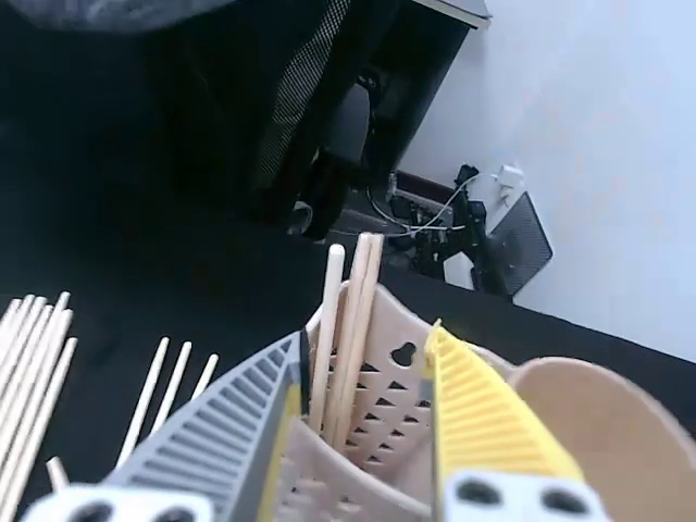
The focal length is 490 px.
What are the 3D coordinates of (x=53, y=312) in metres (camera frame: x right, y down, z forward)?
(-0.185, 0.038, 0.325)

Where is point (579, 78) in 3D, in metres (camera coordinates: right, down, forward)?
(0.581, -0.419, 1.187)

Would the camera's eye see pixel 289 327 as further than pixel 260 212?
No

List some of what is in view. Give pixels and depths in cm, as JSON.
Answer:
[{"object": "standing chopsticks", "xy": [350, 327], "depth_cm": 20.4}]

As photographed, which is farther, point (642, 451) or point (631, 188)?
point (631, 188)

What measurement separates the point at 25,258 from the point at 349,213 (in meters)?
1.267

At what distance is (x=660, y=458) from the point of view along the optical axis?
183 millimetres

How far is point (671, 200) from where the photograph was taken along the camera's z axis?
34.04 inches

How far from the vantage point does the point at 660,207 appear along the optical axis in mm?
885

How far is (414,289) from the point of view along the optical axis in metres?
0.442

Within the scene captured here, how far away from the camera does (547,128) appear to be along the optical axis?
4.153 ft

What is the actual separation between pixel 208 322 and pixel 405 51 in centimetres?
126.4

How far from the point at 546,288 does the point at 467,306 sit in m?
0.789

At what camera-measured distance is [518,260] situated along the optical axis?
127.9 cm

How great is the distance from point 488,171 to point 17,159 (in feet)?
4.419

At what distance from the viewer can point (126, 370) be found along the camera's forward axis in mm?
317

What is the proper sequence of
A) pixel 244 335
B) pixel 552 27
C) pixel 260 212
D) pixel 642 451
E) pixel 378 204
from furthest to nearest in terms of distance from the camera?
pixel 378 204, pixel 552 27, pixel 260 212, pixel 244 335, pixel 642 451

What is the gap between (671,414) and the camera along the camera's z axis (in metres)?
0.435
